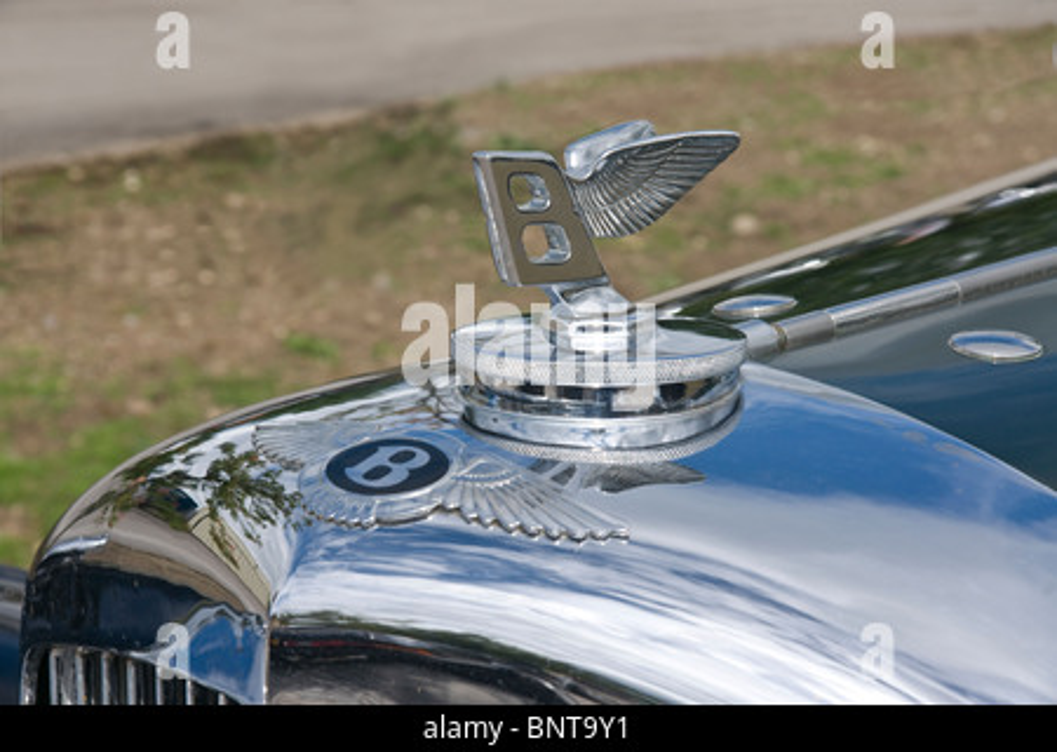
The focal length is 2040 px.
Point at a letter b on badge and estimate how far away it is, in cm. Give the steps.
Position in the image: (534, 219)
Opposite edges: (492, 151), (569, 280)
Size in the image = √((569 − 492)² + (280 − 151)²) = 150 px
Actual size ≈ 5.0 cm
Depth = focal length × actual size / size in the image = 2040 × 5.0 / 150 = 68.0 cm
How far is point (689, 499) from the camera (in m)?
0.64
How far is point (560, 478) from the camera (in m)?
0.65
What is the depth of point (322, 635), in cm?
63.0
